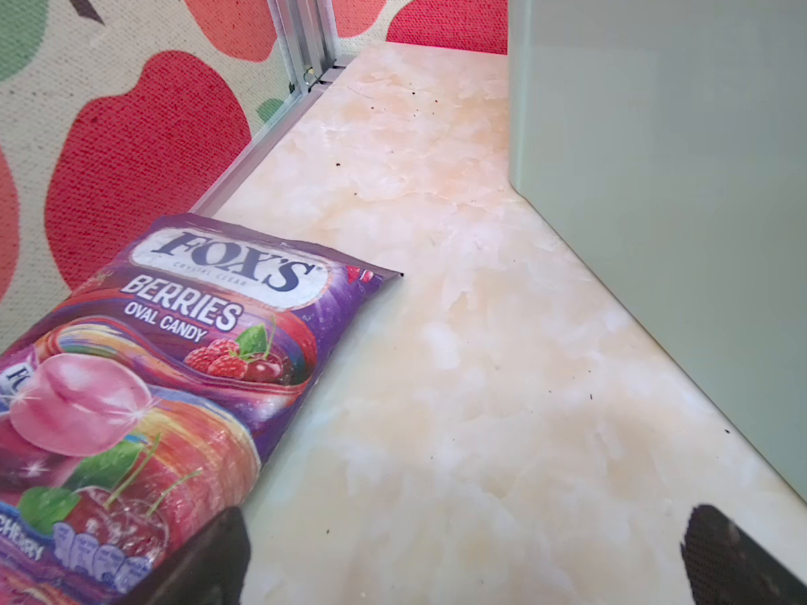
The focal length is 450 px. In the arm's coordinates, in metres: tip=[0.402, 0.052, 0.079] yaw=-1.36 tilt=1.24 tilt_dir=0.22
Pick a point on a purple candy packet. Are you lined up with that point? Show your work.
Purple candy packet: at (113, 392)
Going straight down, the gripper lands at: (469, 602)
Error right in the image ≈ -0.123 m
Error up in the image ≈ 0.054 m
Image right, in the arm's axes = (cos(yaw), sin(yaw)) = (cos(-1.36), sin(-1.36)) = (0.209, -0.978)
Image up, in the arm's axes = (-sin(yaw), cos(yaw)) = (0.978, 0.209)
Move = error right × image right + error up × image up = -0.123 × (0.209, -0.978) + 0.054 × (0.978, 0.209) = (0.027, 0.132) m
Target = tip + move = (0.402, 0.052) + (0.027, 0.132) = (0.429, 0.184) m
Distance to move = √(0.027² + 0.132²) = 0.135 m
Lined up (within 0.02 m)? 0.135 ≥ 0.02, so no
